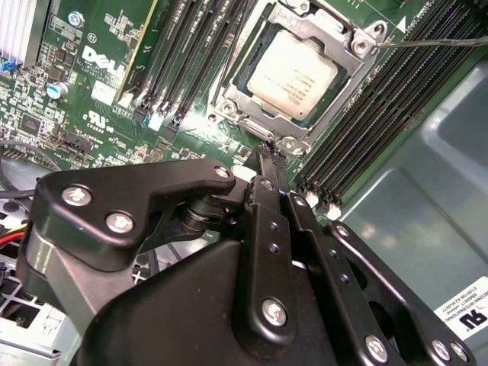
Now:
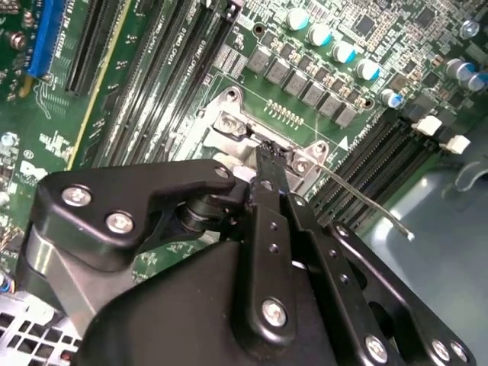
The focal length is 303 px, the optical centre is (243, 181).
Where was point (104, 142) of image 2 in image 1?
[169, 21]
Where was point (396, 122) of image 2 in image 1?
out of view
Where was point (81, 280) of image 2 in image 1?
on the gripper
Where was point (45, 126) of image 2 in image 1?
[112, 5]
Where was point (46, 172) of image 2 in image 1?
[108, 59]
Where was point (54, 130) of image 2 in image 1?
[120, 9]
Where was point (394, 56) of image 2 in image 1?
out of view
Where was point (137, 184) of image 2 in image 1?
on the gripper
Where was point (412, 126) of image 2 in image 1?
out of view
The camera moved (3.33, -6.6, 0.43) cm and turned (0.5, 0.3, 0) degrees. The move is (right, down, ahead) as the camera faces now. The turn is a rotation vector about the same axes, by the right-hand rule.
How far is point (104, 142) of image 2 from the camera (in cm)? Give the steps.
In image 1: (169, 21)
Lens distortion: small
Corrected for the turn = (169, 21) rotated by (-0.5, -0.3, 0) degrees = (168, 24)
Parallax in y = 24 − 142 = -118 px
Pixels from centre = 24 − 181 = -157 px
Depth = (focal length × move down − pixels from centre × move ahead) / parallax = (303 × (-6.6) − (-157) × 0.43) / (-118) = (-1999.8 − (-67.51)) / (-118) = -1932.29 / (-118) = 16.4 cm
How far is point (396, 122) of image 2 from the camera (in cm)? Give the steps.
In image 1: out of view, so can't triangulate
Depth by eye ≈ 14.3 cm
